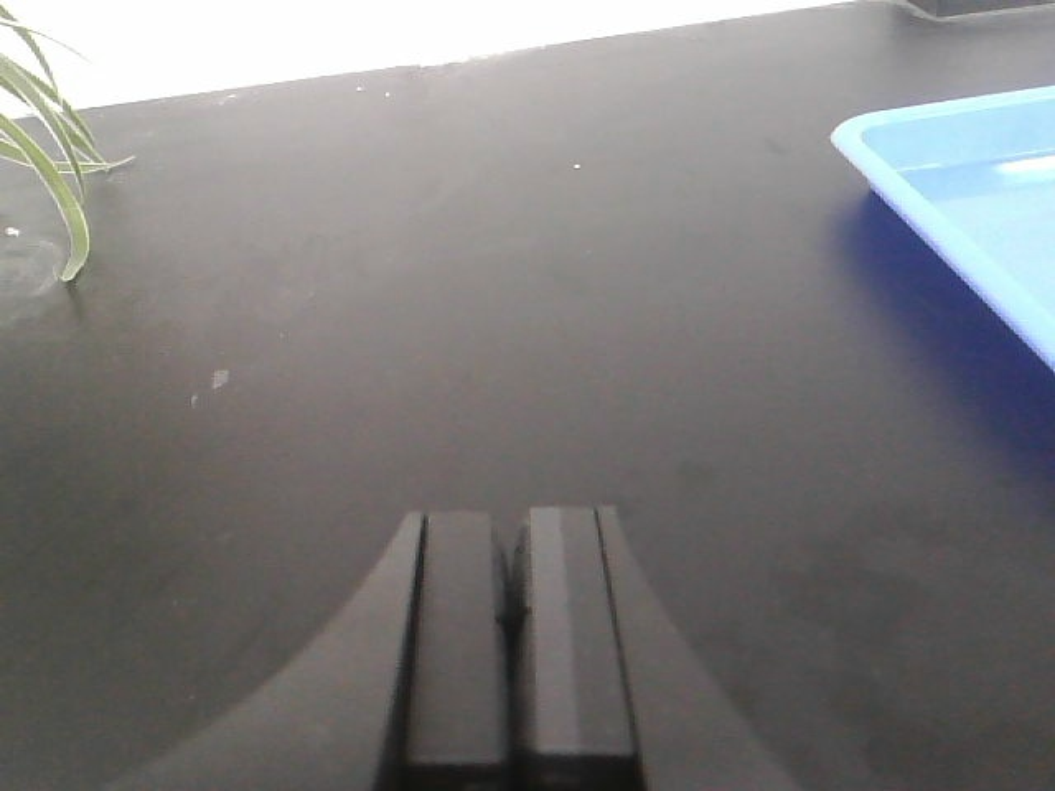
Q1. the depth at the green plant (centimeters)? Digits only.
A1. 52.2

